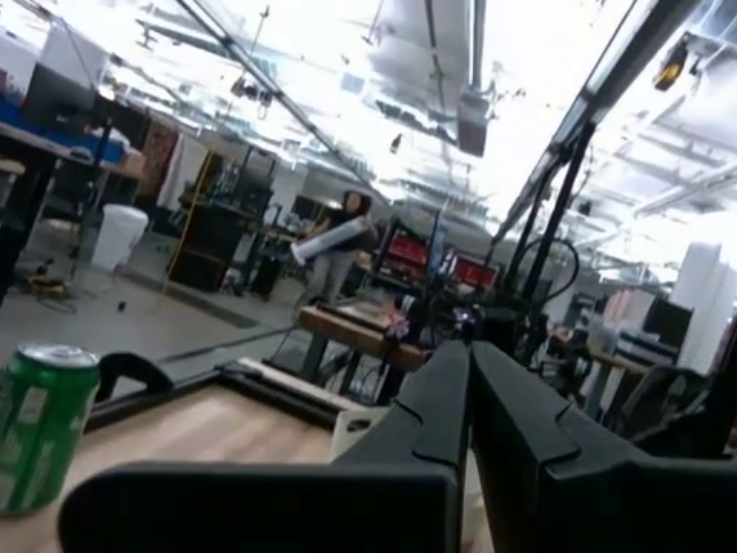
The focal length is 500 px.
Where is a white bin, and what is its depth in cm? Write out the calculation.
Location: (125, 220)
Edges: (113, 269), (128, 206)
Size in pixels = √((128 - 113)² + (269 - 206)²) = 65 px
Real size ≈ 65.6 cm
Depth = focal length · real size / size in pixels = 500 · 65.6 / 65 = 504.6 cm
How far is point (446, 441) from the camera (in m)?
0.063
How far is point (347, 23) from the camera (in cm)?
448.8
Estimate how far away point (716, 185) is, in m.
4.477
